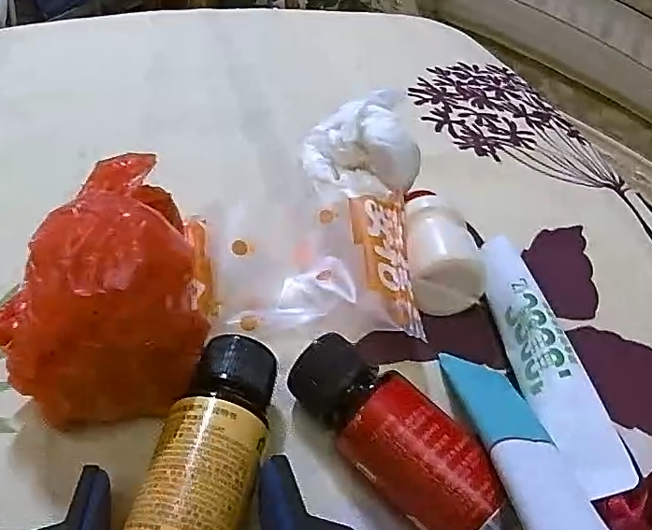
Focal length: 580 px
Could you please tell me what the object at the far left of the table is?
It is a crumpled, tied red plastic bag.
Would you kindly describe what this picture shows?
A gripper is near a group of items on a pale floral-patterned tablecloth, including two black-capped bottles, a tied red plastic bag, a clear packet with orange markings, a white jar and flat tube-like packages.
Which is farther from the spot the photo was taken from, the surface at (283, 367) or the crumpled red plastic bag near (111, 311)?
The surface at (283, 367).
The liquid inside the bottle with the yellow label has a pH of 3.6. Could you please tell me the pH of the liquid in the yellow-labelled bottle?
The liquid in the yellow-labelled bottle has a pH of 3.6.
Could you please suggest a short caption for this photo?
Bottles, bags and tubes on a table
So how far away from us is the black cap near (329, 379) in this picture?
13.2 centimeters.
